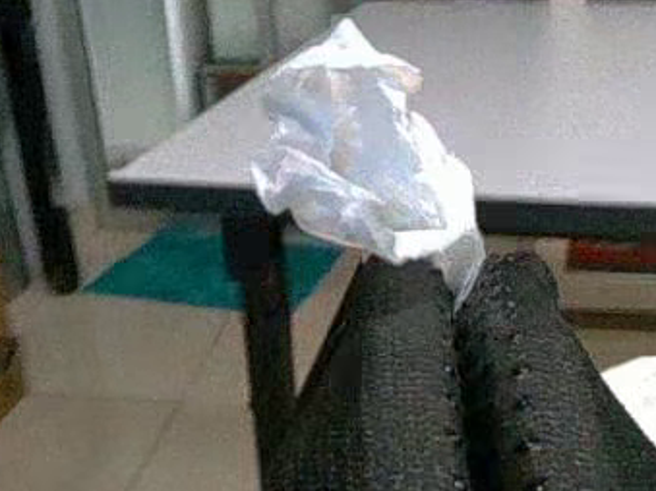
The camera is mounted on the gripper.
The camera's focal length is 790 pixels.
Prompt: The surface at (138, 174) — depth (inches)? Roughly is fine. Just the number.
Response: 18

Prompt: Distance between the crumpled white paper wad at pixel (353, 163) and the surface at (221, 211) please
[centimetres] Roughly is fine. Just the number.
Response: 37

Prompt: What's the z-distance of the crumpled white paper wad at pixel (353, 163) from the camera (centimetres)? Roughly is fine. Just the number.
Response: 9

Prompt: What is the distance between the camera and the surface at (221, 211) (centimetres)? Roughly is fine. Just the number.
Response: 45

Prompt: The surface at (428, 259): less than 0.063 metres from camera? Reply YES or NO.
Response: NO.

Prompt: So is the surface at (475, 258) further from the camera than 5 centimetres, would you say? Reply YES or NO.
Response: YES.

